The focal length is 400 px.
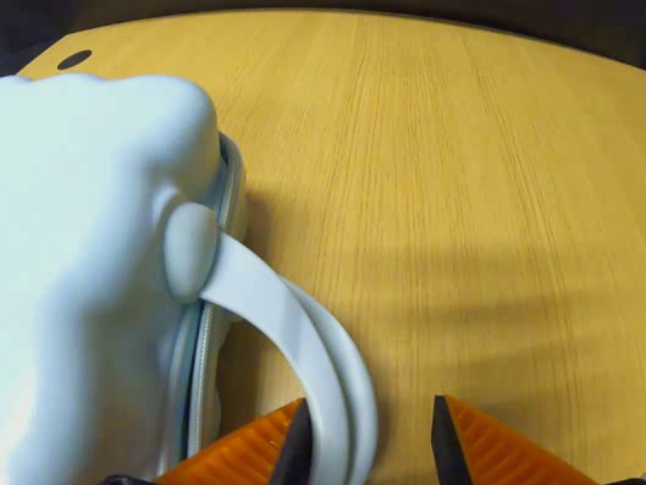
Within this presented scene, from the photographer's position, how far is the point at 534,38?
0.43 m

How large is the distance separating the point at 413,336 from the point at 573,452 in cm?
12.7

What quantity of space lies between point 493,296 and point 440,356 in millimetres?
56

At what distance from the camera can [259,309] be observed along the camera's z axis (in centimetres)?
14.0

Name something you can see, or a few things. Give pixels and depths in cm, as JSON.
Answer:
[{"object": "flat pale strap handle", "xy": [314, 353], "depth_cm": 13.4}, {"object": "wooden bench", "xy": [528, 242], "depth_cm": 24.0}]

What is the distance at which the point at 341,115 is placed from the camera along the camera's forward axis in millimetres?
315

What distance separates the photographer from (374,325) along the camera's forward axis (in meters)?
0.21

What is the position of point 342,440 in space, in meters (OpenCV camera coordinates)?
(0.005, 0.080, 0.123)

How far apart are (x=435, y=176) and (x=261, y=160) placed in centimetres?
12.9

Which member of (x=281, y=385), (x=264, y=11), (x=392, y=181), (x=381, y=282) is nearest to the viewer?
(x=281, y=385)

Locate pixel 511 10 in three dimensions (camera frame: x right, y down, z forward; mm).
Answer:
(246, -375, 409)

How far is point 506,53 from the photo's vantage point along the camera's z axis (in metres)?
0.39

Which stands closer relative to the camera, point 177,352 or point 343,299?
point 177,352

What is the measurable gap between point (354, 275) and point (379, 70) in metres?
0.26

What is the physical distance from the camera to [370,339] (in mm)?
205

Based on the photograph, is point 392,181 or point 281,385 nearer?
point 281,385

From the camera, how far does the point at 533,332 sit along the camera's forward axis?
0.668 ft

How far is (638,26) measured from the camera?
341mm
